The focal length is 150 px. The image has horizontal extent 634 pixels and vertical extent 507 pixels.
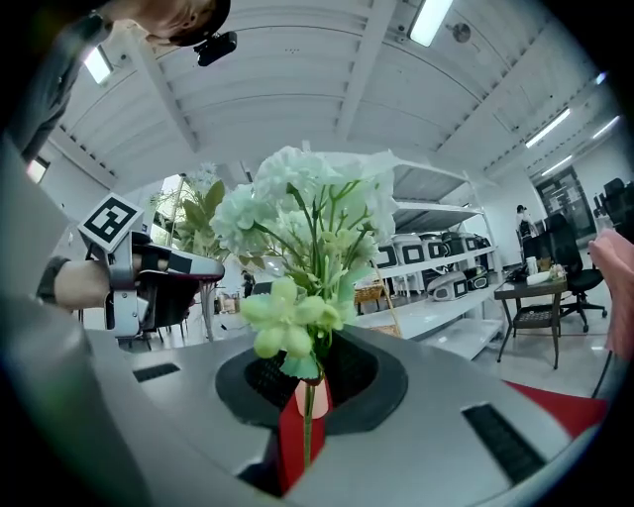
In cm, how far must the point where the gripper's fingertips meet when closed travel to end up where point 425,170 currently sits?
160.0

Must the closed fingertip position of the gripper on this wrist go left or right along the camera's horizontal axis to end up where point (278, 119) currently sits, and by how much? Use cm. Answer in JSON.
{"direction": "left", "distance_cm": 45.3}

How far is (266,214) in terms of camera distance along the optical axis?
10.1 centimetres

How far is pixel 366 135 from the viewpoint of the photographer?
5.738ft

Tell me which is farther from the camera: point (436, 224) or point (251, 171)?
point (251, 171)

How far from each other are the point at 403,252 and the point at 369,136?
1794 millimetres

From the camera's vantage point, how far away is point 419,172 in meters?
1.125

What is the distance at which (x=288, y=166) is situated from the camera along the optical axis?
9.0 centimetres

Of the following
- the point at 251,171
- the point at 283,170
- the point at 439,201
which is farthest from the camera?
the point at 251,171

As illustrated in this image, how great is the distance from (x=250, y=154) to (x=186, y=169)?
0.941m

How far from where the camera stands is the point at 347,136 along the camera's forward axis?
1600mm

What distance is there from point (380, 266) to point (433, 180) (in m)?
1.189

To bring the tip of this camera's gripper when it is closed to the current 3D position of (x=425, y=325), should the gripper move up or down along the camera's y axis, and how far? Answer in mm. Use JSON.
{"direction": "down", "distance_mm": 429}

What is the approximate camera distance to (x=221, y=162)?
1513mm

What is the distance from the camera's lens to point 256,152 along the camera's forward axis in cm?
156.6

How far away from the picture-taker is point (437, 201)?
5.649 ft

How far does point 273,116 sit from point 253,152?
0.506 metres

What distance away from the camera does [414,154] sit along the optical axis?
1862 millimetres

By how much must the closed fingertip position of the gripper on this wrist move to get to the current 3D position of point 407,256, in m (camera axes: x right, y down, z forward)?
(0.681, -0.010, 0.918)

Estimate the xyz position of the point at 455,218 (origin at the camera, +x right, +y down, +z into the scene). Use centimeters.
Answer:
(140.1, -33.5, 119.1)

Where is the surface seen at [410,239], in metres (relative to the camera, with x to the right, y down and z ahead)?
(0.732, -0.095, 1.068)

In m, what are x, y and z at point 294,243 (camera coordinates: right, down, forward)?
(-0.016, -0.006, 0.102)

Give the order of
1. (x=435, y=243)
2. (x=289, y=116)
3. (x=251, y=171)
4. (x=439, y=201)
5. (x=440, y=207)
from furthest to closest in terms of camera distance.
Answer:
(x=251, y=171)
(x=439, y=201)
(x=289, y=116)
(x=435, y=243)
(x=440, y=207)

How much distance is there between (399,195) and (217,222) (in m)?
1.895

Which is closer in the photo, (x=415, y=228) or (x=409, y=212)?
(x=409, y=212)

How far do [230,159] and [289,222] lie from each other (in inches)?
82.39

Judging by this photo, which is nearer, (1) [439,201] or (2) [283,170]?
(2) [283,170]
